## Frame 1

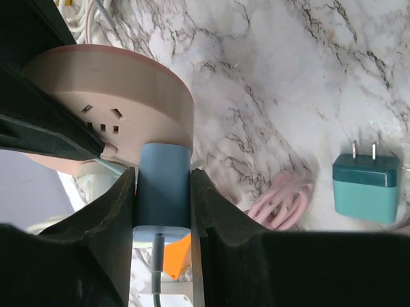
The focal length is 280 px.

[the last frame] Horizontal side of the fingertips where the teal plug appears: right
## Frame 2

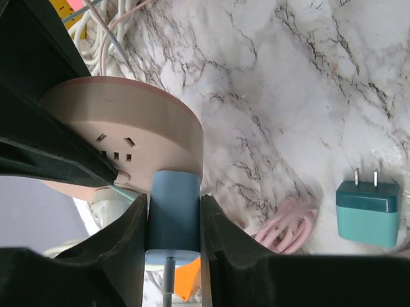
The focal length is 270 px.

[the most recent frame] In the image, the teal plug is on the right.
